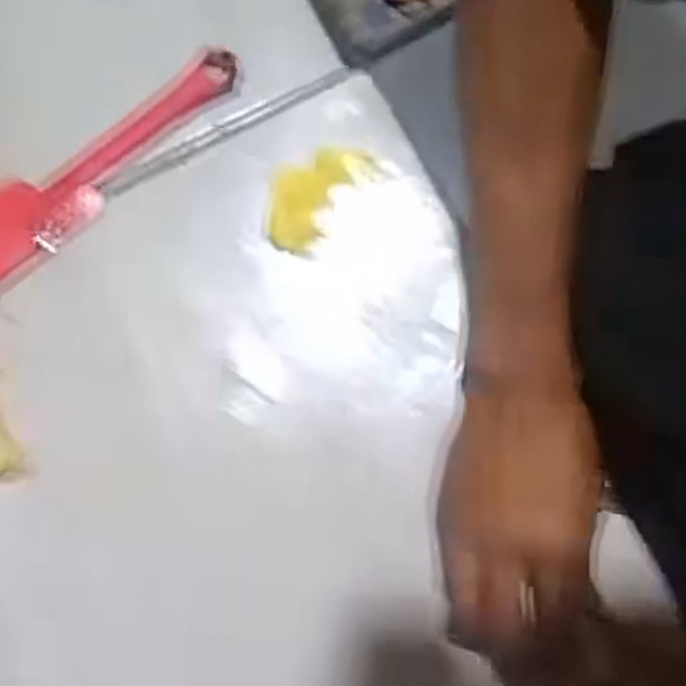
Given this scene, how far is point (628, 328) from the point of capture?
0.49 metres

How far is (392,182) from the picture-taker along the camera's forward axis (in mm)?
506

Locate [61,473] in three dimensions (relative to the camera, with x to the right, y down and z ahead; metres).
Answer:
(-0.149, 0.068, 0.490)

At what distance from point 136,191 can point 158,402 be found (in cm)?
11.7

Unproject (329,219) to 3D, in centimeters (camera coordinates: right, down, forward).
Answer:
(-0.8, -6.8, 50.2)

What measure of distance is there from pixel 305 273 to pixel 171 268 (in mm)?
73

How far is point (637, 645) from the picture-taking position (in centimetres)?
46.9

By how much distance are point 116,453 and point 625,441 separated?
0.26 m

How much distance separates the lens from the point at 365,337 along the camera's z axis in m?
0.50

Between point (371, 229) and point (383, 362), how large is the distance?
7.2cm

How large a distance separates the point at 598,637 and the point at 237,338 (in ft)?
0.76

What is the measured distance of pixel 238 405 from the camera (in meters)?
0.50

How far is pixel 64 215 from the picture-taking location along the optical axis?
0.50 m

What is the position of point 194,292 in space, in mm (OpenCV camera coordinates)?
(-81, -28, 500)

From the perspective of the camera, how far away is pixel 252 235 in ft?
1.66

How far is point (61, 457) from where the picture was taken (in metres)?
0.49

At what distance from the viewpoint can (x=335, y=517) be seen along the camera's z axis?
19.46 inches

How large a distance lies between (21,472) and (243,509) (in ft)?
0.39
